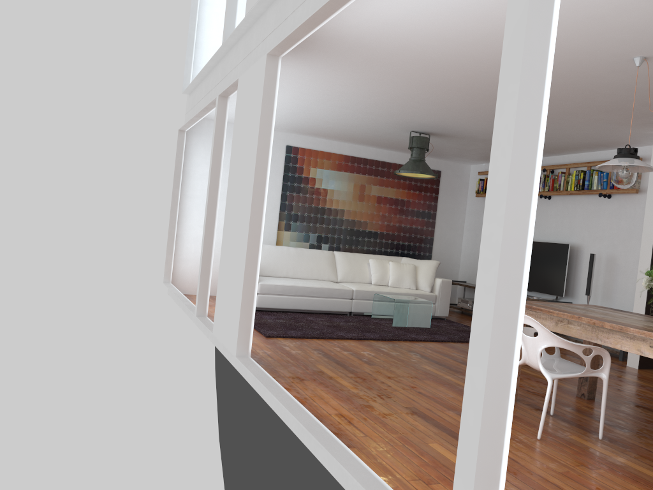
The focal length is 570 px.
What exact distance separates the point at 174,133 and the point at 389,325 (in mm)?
4920

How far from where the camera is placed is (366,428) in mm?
3234

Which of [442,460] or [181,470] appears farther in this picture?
[181,470]

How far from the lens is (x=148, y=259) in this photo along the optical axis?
9.08 meters

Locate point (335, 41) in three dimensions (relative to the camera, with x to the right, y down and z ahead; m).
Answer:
(0.06, -1.51, 4.20)

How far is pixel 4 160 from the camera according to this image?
25.1 feet

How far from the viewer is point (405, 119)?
21.9ft

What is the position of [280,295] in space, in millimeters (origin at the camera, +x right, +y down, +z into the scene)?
(-579, 627, 7082)

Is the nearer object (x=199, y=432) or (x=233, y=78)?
(x=233, y=78)

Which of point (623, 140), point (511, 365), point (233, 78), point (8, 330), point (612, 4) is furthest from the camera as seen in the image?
point (8, 330)

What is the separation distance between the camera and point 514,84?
4.99 ft

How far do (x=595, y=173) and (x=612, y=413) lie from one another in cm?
394

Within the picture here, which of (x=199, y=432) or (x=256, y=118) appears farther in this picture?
(x=199, y=432)

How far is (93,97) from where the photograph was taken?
846cm

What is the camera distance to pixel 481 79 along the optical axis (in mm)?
4760

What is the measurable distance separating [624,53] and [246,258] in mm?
2924

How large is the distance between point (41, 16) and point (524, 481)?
26.3 ft

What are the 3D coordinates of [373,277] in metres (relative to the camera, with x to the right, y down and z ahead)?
(0.67, 0.46, 8.05)

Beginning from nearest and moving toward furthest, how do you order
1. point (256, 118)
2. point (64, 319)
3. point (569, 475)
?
point (569, 475)
point (256, 118)
point (64, 319)

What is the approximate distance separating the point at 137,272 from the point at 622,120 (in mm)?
6972

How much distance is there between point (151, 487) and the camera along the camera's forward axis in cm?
742

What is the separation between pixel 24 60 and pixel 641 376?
839 cm

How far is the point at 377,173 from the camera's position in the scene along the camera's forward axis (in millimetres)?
9086
